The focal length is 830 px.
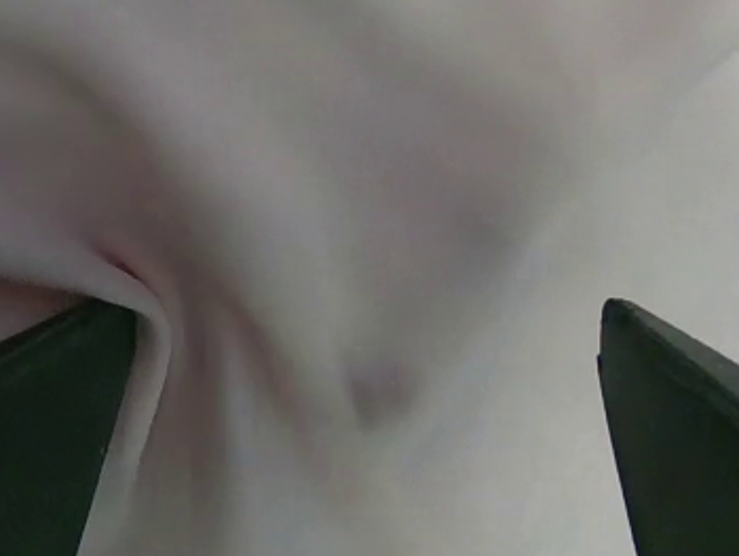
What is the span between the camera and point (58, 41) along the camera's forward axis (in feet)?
0.41

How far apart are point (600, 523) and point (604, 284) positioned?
0.09 meters

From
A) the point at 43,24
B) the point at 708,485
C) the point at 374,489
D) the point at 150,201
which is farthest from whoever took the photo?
the point at 374,489

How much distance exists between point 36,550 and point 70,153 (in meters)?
0.06

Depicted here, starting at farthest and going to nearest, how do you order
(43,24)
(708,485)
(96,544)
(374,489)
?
(374,489) > (96,544) > (43,24) > (708,485)

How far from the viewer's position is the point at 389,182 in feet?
0.54

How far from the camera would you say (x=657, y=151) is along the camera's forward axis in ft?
0.61

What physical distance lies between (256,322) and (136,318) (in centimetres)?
2.3

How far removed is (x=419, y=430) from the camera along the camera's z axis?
202mm

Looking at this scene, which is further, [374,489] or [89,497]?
[374,489]

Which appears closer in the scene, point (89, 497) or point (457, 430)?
point (89, 497)

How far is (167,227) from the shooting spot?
0.15 m

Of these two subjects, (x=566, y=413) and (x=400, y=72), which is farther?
(x=566, y=413)

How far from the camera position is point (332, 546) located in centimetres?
20.8

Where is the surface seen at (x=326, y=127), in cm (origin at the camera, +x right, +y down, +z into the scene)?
(-0.8, -2.8, 15.3)

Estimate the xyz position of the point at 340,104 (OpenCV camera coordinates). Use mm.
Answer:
(-5, -32, 152)

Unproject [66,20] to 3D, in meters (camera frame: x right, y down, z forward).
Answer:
(-0.046, -0.039, 0.124)

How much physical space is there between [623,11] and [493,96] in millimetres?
33

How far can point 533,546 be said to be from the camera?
246 mm

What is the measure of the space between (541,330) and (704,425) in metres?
0.10

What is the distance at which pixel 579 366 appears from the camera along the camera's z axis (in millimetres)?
214

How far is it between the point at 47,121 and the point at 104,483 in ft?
0.25

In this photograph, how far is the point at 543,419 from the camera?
0.718ft
